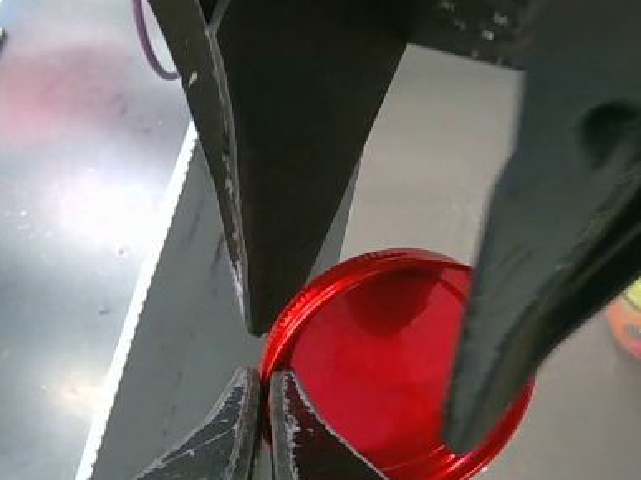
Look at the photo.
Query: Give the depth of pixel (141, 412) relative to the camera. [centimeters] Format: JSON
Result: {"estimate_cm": 46.8}
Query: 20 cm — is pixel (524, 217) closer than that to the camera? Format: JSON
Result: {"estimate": true}
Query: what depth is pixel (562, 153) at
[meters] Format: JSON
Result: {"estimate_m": 0.084}
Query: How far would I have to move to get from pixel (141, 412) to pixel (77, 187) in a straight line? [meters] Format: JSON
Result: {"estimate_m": 0.239}
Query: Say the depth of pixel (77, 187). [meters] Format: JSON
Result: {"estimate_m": 0.598}
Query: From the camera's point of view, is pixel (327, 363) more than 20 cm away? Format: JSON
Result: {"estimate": false}
